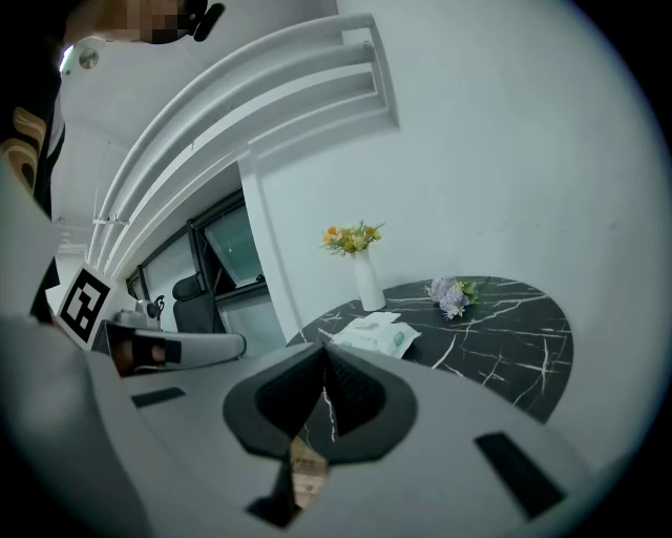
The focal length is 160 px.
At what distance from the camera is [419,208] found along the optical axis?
2.512 feet

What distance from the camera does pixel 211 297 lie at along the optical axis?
35.34 inches

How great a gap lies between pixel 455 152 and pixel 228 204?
1.61m

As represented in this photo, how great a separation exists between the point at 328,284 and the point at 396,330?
60.5 cm

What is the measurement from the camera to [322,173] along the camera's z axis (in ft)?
2.76

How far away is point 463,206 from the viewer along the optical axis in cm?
52.2

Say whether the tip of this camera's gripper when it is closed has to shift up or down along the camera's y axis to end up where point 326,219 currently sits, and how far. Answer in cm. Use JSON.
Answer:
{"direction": "up", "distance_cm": 33.2}

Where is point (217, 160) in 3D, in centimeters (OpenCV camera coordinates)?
(-90.4, -87.9, 97.3)

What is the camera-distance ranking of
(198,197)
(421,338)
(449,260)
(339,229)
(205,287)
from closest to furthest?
(421,338), (339,229), (449,260), (198,197), (205,287)

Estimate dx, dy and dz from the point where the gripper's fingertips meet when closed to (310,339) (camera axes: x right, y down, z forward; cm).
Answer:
(-5.9, 18.7, 40.2)

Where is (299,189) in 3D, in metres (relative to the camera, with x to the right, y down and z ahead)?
(-0.178, -0.469, 0.872)

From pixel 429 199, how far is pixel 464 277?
461 millimetres

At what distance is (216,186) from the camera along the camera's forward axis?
1047 mm

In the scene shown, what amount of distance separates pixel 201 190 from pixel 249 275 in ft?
3.03

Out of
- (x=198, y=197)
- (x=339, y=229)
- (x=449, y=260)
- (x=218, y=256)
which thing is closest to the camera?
(x=339, y=229)

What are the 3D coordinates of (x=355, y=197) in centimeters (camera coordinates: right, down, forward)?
(14.1, -39.6, 82.2)

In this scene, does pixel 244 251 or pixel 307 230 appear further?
pixel 244 251

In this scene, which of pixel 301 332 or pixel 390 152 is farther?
pixel 390 152

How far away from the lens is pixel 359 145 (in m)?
0.79

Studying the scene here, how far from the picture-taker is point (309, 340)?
0.51 meters

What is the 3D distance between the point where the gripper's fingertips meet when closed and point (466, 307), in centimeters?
46.5

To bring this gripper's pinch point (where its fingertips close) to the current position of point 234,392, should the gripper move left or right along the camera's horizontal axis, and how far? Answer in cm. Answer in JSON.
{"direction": "left", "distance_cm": 2.9}

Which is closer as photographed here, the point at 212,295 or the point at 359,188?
the point at 359,188

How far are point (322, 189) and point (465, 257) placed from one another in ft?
2.70

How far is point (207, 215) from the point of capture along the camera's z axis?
4.197ft

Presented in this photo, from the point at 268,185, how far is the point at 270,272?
0.56 m

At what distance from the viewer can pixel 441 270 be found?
0.77m
